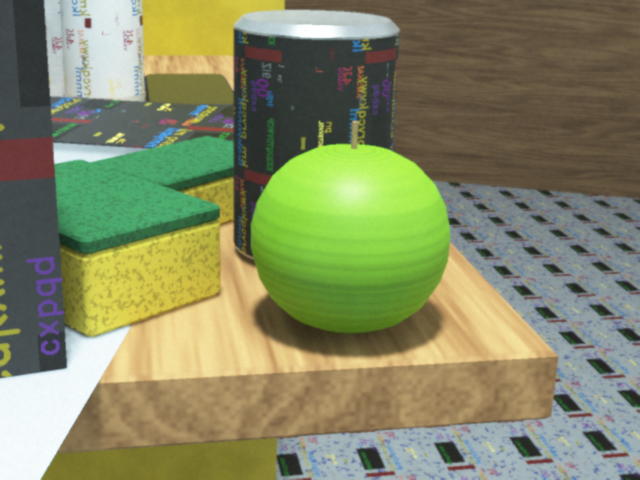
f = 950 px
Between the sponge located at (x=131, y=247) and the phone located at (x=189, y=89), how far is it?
47.2cm
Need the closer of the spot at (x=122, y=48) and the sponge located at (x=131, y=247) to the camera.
the sponge located at (x=131, y=247)
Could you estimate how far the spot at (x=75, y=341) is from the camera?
35.4cm
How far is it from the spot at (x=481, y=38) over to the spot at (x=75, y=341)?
330.5cm
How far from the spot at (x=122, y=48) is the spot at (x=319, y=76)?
36.8cm
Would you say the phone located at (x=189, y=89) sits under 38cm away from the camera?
no
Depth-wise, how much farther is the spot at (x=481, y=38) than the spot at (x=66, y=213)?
312.1cm
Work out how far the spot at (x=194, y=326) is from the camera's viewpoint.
37.1cm
